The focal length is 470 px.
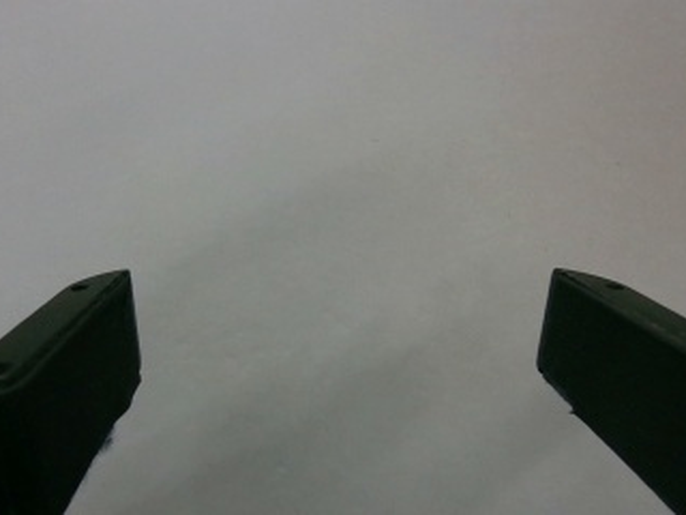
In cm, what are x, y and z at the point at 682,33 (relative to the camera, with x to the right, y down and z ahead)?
(14.7, -9.8, 21.5)

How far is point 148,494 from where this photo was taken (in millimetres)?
114

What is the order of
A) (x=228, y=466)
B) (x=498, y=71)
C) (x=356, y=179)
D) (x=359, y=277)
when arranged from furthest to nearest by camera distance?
(x=498, y=71)
(x=356, y=179)
(x=359, y=277)
(x=228, y=466)

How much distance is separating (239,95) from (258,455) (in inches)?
5.48

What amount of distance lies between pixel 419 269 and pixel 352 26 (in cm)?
12.9

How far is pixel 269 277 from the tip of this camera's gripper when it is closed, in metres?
0.040

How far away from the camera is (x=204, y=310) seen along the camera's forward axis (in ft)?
0.461

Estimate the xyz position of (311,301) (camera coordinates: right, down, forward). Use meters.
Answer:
(-0.010, 0.014, 0.143)

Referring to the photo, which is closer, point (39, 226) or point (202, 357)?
point (202, 357)

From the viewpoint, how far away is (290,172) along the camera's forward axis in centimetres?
16.9

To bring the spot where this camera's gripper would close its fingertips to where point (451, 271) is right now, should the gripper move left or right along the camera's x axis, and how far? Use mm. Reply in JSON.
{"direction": "right", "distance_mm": 34}

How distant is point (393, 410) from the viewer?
0.128 meters

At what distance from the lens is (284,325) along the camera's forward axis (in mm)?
139

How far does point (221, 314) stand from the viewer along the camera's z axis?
0.140 metres

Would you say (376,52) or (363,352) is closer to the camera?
(363,352)

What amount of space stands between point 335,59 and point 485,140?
0.244 ft

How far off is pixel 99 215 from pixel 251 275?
0.061 metres

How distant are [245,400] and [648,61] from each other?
0.694ft

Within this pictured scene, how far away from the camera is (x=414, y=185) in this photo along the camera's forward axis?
16.8 cm

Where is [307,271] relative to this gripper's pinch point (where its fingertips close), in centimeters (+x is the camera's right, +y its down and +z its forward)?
(-1.1, -0.3, 3.5)

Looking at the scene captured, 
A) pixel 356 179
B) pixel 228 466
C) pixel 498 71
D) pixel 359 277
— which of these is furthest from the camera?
pixel 498 71

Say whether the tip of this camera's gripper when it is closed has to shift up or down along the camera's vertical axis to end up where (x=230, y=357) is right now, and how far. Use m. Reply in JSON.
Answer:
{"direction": "down", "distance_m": 0.022}

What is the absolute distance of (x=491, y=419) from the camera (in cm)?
12.9

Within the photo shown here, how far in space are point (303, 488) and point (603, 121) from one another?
0.561ft

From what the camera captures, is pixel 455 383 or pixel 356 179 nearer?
pixel 455 383

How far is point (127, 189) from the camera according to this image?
0.163m

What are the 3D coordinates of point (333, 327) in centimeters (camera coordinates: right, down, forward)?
(-0.3, 2.1, 13.9)
